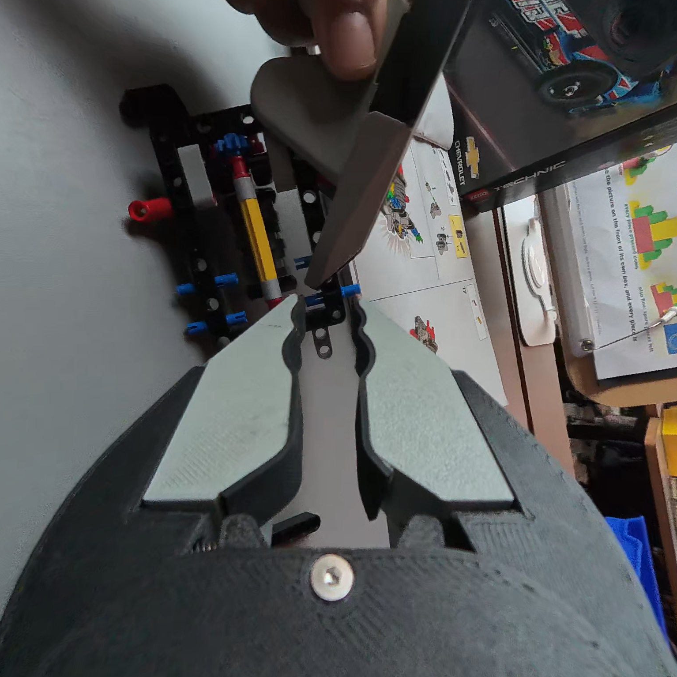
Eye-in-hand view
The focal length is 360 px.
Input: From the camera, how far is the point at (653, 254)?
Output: 14.6 inches.
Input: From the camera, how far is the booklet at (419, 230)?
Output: 11.4 inches.
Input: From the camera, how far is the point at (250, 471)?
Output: 2.7 inches.
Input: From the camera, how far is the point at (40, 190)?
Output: 4.6 inches.
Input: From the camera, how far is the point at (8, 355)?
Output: 4.2 inches.
